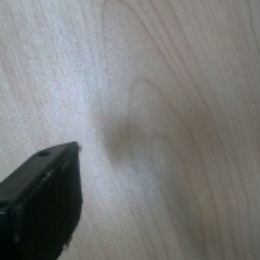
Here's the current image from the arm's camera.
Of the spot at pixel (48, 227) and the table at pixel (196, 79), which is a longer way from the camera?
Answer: the table at pixel (196, 79)
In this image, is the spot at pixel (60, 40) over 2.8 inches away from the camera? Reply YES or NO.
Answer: YES
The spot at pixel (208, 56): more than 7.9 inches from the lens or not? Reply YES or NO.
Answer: NO
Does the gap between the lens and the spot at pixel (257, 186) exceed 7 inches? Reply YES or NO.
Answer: NO
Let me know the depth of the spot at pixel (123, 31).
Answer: 4.9 inches
